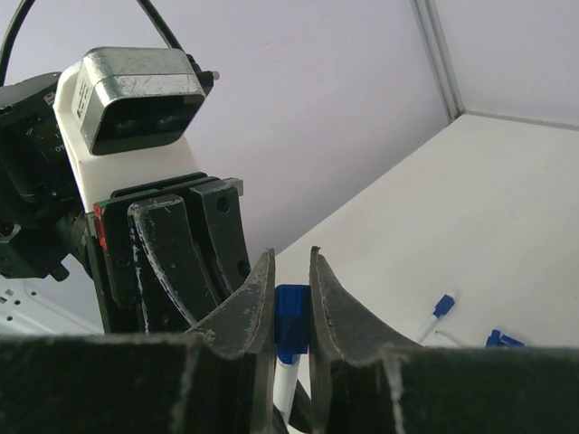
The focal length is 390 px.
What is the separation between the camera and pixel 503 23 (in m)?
0.647

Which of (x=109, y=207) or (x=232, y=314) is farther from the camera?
(x=109, y=207)

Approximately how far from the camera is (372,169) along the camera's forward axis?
91.3 cm

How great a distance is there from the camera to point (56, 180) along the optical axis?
22.2cm

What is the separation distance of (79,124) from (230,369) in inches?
6.02

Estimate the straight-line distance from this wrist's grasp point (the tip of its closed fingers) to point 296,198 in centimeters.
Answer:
70.9

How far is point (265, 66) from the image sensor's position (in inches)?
28.82

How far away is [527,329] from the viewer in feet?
1.371

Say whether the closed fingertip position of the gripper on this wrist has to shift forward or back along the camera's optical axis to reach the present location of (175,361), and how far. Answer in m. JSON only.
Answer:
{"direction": "back", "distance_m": 0.116}

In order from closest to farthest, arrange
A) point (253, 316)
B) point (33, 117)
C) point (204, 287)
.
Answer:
point (253, 316)
point (204, 287)
point (33, 117)

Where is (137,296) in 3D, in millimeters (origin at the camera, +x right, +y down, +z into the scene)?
(-64, 33, 164)

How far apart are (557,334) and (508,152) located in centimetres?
35.4

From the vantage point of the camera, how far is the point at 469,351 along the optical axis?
33mm

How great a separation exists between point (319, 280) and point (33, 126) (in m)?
0.184

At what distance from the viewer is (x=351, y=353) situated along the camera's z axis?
0.064 meters

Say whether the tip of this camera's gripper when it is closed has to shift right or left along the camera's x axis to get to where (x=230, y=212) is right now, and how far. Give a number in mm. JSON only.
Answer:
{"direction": "left", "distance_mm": 31}

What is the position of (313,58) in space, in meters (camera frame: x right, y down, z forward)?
(0.047, -0.312, 0.764)

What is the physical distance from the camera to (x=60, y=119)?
0.537 ft

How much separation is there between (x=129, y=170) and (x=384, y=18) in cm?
77.7

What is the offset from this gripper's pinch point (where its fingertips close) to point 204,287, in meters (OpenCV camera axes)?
(-0.040, 0.015, 0.028)

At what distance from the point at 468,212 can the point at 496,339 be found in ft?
0.754

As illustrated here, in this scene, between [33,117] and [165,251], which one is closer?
[165,251]

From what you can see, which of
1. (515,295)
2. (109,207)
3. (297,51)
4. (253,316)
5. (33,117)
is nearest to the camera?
(253,316)

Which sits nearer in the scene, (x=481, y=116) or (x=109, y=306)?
(x=109, y=306)

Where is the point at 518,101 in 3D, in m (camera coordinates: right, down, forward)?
(0.434, -0.218, 0.723)

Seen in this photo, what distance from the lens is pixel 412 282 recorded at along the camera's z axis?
21.51 inches

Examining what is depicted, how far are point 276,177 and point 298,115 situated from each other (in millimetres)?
135
